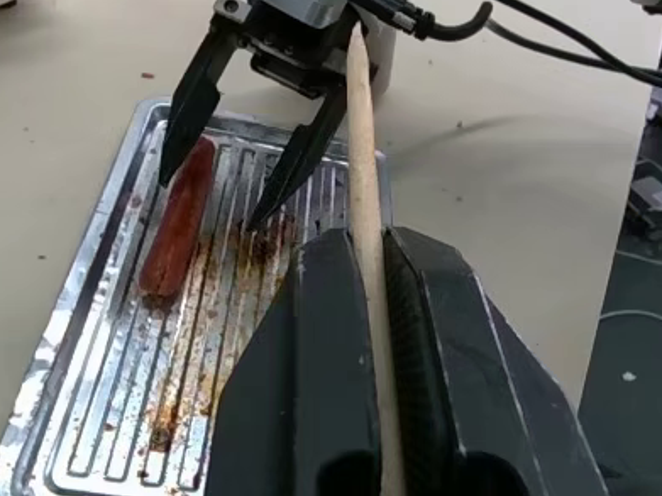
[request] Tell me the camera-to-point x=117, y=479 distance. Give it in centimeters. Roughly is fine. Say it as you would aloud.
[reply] twenty-one centimetres
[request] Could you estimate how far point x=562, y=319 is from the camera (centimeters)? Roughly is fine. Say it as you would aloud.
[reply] thirty-two centimetres
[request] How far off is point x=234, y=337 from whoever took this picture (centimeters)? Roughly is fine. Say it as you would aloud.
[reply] twenty-six centimetres
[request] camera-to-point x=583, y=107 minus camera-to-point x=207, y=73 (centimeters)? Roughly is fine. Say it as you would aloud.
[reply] seventeen centimetres
